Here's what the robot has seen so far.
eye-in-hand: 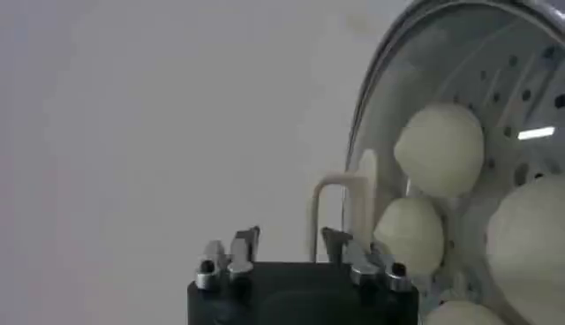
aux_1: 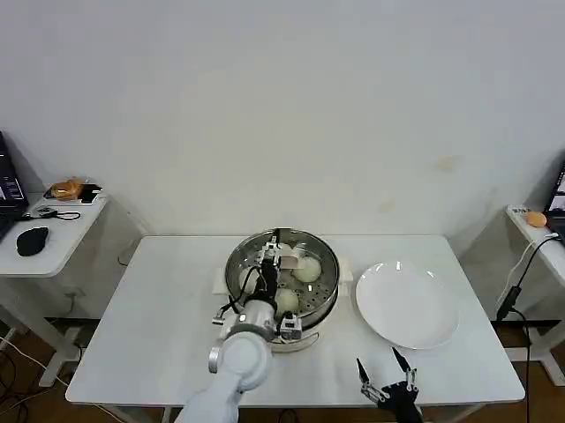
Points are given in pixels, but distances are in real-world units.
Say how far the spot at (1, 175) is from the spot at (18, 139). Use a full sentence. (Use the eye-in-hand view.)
A string stretched from the spot at (1, 175) to the spot at (18, 139) would measure 73 mm.
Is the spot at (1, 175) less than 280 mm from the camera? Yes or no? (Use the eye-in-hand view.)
No
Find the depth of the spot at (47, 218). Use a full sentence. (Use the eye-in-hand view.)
The distance between the lens and the spot at (47, 218) is 530 mm.
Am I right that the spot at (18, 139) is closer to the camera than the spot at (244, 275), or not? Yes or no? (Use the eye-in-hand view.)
No
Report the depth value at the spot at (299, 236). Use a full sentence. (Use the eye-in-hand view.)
The z-distance from the camera to the spot at (299, 236) is 537 mm.
